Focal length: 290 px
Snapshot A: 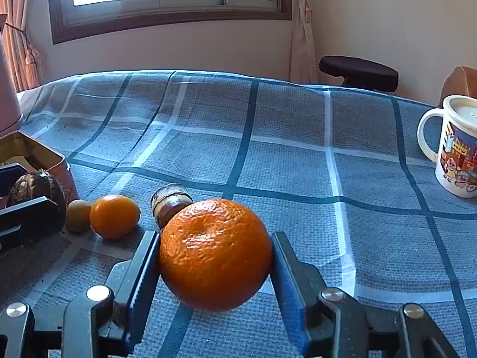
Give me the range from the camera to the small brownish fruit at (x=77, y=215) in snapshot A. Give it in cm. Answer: From where the picture was taken, the small brownish fruit at (x=77, y=215) in snapshot A is about 21.6 cm away.
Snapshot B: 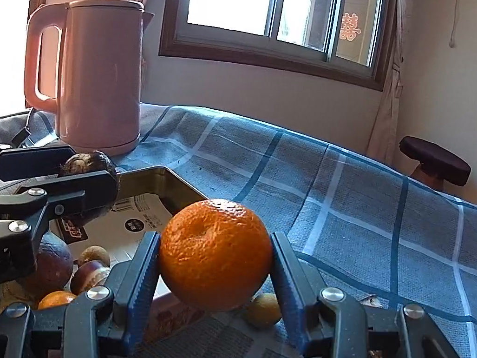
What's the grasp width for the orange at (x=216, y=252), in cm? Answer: The width across the orange at (x=216, y=252) works out to 4.3 cm.
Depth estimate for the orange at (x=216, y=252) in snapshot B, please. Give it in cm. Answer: As far as I can tell, the orange at (x=216, y=252) in snapshot B is 9.7 cm from the camera.
